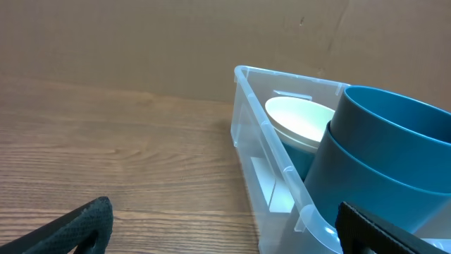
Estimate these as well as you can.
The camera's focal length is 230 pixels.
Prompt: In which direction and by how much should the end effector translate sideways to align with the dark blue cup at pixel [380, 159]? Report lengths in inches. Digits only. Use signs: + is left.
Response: -3.8

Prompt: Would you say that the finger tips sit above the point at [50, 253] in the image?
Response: yes

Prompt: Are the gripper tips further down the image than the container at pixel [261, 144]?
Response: yes

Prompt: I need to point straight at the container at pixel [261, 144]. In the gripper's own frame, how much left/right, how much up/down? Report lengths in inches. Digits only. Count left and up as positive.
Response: (-1.7, -2.9)

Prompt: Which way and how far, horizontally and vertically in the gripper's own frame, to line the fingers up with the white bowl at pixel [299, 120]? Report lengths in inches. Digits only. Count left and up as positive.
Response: (-4.9, -3.5)

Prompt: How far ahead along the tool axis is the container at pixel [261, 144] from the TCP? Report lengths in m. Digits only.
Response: 0.182

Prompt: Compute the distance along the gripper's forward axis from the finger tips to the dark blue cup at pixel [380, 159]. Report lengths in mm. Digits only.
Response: 48

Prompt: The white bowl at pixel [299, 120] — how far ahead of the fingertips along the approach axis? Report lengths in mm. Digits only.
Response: 287

